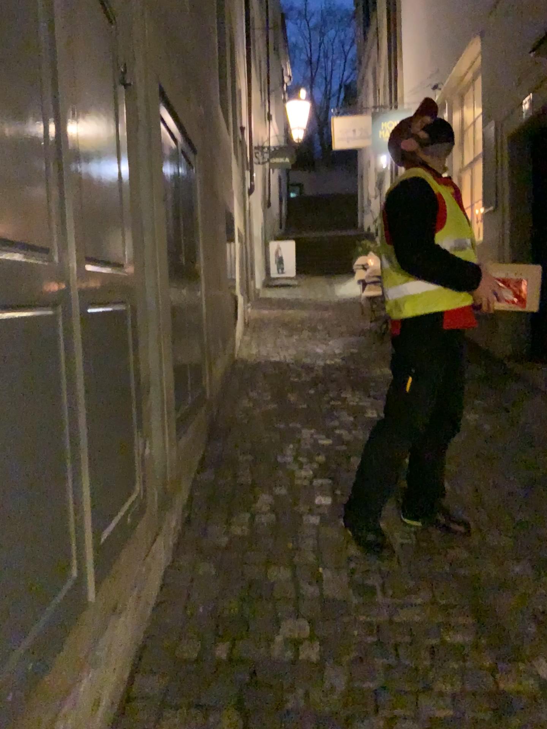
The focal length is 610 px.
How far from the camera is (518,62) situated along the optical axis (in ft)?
12.8

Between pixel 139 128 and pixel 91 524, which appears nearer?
pixel 91 524

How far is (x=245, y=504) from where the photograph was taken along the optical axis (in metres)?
2.84

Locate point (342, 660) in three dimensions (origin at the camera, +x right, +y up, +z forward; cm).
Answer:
(20, -89, 179)

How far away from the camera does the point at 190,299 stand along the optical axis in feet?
12.4

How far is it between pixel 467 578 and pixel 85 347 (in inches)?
63.6

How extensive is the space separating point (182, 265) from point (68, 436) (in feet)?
7.97

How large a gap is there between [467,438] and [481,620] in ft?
5.94

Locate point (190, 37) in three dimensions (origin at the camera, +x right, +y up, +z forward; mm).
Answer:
(-525, 2062, 3922)

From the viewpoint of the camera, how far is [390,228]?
223 centimetres

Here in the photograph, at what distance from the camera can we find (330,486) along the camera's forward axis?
3039mm

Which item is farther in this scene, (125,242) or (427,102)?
(427,102)

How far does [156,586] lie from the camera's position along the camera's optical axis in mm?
2066

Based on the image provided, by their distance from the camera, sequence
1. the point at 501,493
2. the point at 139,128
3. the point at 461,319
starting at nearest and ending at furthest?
1. the point at 139,128
2. the point at 461,319
3. the point at 501,493

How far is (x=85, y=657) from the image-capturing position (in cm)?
140

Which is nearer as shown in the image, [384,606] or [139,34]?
[384,606]

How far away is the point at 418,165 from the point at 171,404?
54.4 inches

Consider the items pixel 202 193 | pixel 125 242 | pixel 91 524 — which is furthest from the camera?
pixel 202 193

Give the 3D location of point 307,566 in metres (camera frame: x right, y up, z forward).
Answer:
(0.13, -0.79, 2.30)

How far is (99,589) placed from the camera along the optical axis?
150 cm

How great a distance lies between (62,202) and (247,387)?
3494 millimetres

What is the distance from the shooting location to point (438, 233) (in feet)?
7.54

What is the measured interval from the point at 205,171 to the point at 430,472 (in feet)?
8.10
